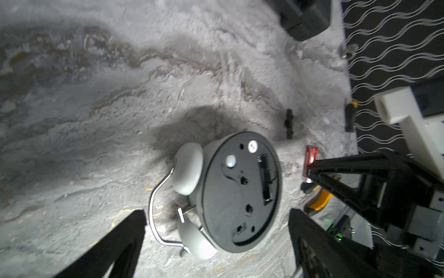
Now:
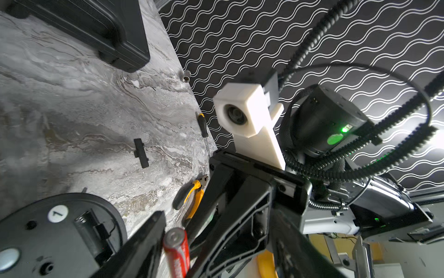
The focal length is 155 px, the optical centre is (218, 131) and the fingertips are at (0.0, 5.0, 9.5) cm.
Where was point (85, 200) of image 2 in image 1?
[265, 145]
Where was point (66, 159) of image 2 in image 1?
[247, 108]
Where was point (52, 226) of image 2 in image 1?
[249, 154]
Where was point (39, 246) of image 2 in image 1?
[243, 163]
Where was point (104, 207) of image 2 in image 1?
[274, 157]
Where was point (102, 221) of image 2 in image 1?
[269, 167]
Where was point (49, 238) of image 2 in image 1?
[247, 160]
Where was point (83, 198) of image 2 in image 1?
[265, 143]
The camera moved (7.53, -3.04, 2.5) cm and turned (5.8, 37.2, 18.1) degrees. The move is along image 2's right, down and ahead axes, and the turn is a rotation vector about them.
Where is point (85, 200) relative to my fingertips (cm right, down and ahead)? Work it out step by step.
Same point in image 1: (265, 145)
Lens distortion: small
With the camera's turn undone = (265, 145) rotated by (-5.8, -37.2, -18.1) degrees = (167, 162)
Shift in x = 167 - 85 = 82 px
Pixels from centre = 167 - 218 = -51 px
Depth = (focal length × move right - pixels from centre × move ahead) / shift = (155 × 7.53 - (-51) × 2.5) / 82 = (1167.15 - (-127.5)) / 82 = 1294.65 / 82 = 15.8 cm
Right of the camera ≈ -13.6 cm
Down from the camera ≈ 6.6 cm
From the fingertips = (right, down, depth) - fingertips = (-13.6, 6.6, 15.8) - (0.0, 5.0, 9.5) = (-13.6, 1.6, 6.3) cm
Between the fingers? no
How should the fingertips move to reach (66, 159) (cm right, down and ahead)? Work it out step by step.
Same point in image 1: (247, 108)
Lens distortion: small
With the camera's turn undone = (247, 108) rotated by (-5.8, -37.2, -18.1) degrees = (135, 131)
Shift in x = 135 - 66 = 69 px
Pixels from centre = 135 - 218 = -83 px
Depth = (focal length × move right - pixels from centre × move ahead) / shift = (155 × 7.53 - (-83) × 2.5) / 69 = (1167.15 - (-207.5)) / 69 = 1374.65 / 69 = 19.9 cm
Right of the camera ≈ -19.5 cm
Down from the camera ≈ 3.4 cm
From the fingertips = (right, down, depth) - fingertips = (-19.5, 3.4, 19.9) - (0.0, 5.0, 9.5) = (-19.5, -1.6, 10.4) cm
Between the fingers? no
